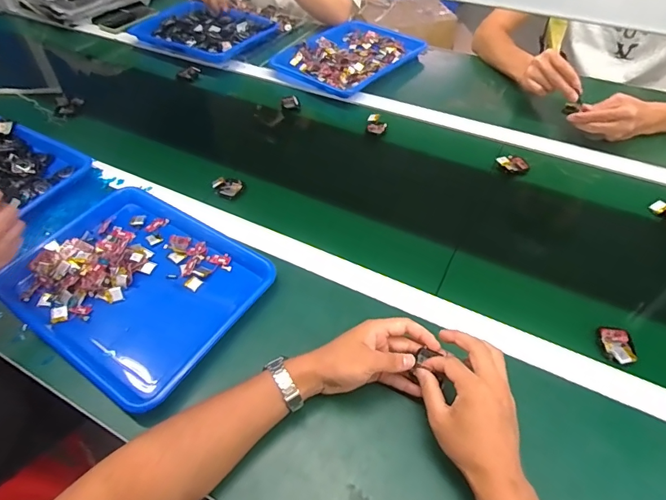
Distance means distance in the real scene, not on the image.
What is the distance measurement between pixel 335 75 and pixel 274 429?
730mm

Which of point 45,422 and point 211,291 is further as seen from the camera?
point 45,422

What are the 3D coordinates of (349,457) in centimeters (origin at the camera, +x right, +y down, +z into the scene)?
(1.7, 21.9, 45.1)

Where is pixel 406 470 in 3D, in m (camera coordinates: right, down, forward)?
(0.076, 0.227, 0.441)

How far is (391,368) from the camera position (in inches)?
17.93

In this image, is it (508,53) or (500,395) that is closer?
(500,395)

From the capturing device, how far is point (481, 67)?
3.249 ft

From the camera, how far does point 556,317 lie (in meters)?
0.567

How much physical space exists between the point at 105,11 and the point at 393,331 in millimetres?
1226

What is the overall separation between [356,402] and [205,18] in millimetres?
1026

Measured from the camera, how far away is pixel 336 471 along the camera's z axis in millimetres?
444

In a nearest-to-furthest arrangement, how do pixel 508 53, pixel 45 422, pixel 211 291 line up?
pixel 211 291 → pixel 45 422 → pixel 508 53

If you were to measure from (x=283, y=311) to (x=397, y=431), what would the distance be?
0.687ft

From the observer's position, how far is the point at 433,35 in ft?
7.080

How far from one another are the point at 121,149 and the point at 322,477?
2.507 feet

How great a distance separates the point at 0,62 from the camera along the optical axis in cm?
132.6

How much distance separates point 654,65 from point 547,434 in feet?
2.903

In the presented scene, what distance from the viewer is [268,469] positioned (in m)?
0.442

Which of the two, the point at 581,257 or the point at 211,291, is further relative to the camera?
the point at 581,257

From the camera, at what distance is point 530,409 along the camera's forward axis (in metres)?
0.497

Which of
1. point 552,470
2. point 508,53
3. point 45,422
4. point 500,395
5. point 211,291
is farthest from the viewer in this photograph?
point 508,53

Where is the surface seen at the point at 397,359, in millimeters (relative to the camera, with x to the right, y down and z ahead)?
(70, 117, 461)

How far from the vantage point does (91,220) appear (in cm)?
65.7
